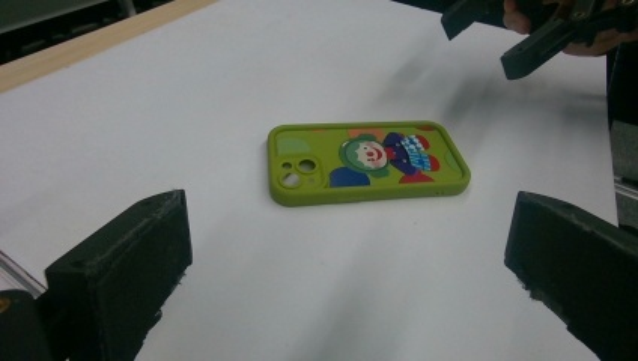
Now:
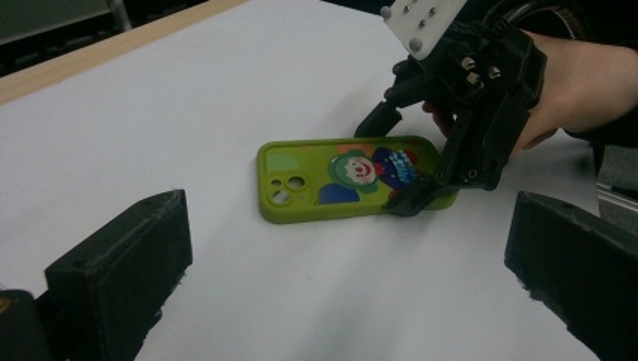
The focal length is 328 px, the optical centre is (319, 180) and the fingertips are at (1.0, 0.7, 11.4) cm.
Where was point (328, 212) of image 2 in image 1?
[339, 196]
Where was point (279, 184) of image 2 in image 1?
[289, 167]
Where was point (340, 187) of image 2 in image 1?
[351, 171]
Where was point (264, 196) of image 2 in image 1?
[274, 178]
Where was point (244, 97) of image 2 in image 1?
[254, 80]
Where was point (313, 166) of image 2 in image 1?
[324, 149]
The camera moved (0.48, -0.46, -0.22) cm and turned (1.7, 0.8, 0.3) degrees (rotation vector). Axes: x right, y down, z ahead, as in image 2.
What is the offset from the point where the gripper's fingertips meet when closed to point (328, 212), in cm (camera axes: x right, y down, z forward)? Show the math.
In image 1: (339, 196)
Lens distortion: small
Corrected for the turn = (339, 196) rotated by (-1.7, -0.8, -0.3) degrees = (335, 206)
Parallax in x = 335 - 328 = 7 px, too small to triangulate
Depth by eye ≈ 23.1 cm
Right of the camera = (x - centre x) × depth / focal length = (328 - 319) × 23.1 / 328 = 0.6 cm
Down from the camera = (y - centre y) × depth / focal length = (212 - 180) × 23.1 / 328 = 2.3 cm
Offset = (right, down, depth) - fingertips = (0.6, 2.3, 23.1) - (1.0, 0.7, 11.4) = (-0.4, 1.6, 11.7) cm
If I closed now, would that point be between the fingertips? no
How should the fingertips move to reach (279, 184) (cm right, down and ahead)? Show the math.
In image 1: (289, 167)
Lens distortion: small
Corrected for the turn = (289, 167) rotated by (-1.7, -0.8, -0.3) degrees = (284, 177)
Parallax in y = 177 - 184 = -7 px, too small to triangulate
Depth by eye ≈ 24.2 cm
Right of the camera = (x - centre x) × depth / focal length = (279 - 319) × 24.2 / 328 = -3.0 cm
Down from the camera = (y - centre y) × depth / focal length = (184 - 180) × 24.2 / 328 = 0.3 cm
Offset = (right, down, depth) - fingertips = (-3.0, 0.3, 24.2) - (1.0, 0.7, 11.4) = (-4.0, -0.4, 12.8) cm
If I closed now, would that point be between the fingertips? no
